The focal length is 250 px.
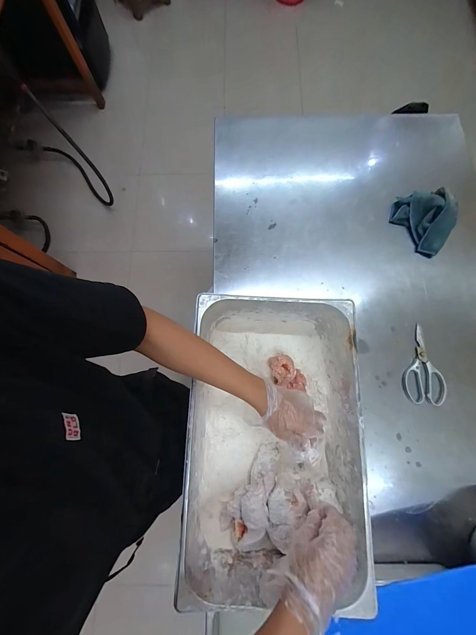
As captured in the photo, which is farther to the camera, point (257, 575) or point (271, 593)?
point (257, 575)

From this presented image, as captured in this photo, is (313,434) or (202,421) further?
(202,421)

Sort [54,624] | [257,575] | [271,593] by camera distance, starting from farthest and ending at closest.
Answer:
[257,575]
[271,593]
[54,624]

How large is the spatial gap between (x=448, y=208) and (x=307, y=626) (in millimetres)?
890

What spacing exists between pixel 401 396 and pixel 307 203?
58.4 cm

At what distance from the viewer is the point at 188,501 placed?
42.7 centimetres

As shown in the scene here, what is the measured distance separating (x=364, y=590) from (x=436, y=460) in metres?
0.33

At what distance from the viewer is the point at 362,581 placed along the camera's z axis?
1.329ft

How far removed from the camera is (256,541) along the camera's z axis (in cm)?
50.7

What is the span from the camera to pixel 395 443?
23.02 inches

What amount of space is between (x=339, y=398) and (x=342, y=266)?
0.36 meters

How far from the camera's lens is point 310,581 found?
347mm

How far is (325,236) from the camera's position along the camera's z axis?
71.4 centimetres

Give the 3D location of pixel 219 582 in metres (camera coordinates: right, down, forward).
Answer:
(-0.033, 0.456, 0.428)

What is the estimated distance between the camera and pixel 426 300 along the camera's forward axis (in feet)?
2.17

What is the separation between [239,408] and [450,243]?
0.77 meters

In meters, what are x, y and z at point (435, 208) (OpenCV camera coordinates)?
(0.528, -0.292, 0.658)

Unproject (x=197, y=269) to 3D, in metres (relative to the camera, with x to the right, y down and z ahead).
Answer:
(-0.295, -0.346, 1.749)

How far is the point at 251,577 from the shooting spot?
44.4 centimetres

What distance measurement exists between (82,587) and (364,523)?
17.07 inches

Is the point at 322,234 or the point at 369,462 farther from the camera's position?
the point at 322,234

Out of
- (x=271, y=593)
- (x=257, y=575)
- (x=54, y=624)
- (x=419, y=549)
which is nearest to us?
(x=54, y=624)

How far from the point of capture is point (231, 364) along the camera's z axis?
16.66 inches
